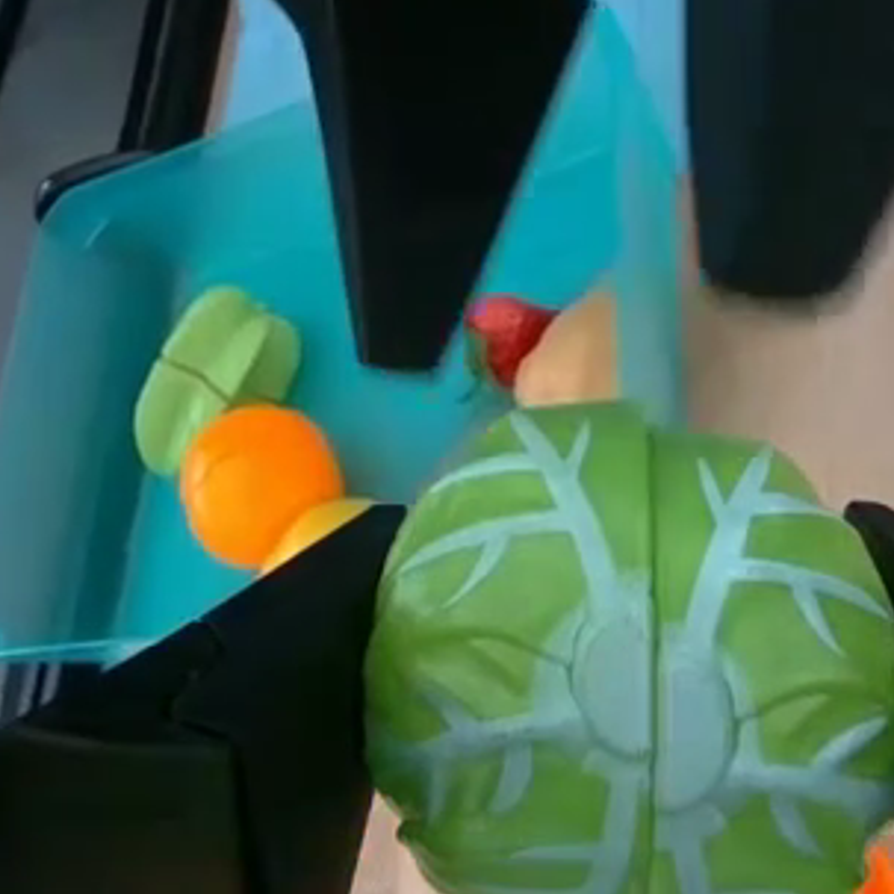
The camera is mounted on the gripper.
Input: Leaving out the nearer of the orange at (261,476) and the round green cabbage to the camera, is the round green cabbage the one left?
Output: No
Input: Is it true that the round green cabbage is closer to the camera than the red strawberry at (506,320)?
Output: Yes
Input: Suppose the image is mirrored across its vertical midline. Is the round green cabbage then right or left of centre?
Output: Left
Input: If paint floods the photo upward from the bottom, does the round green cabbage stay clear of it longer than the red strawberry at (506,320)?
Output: No
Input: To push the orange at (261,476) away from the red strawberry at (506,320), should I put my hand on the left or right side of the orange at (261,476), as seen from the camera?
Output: Right
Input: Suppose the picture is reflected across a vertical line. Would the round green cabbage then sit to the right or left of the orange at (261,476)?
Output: Left
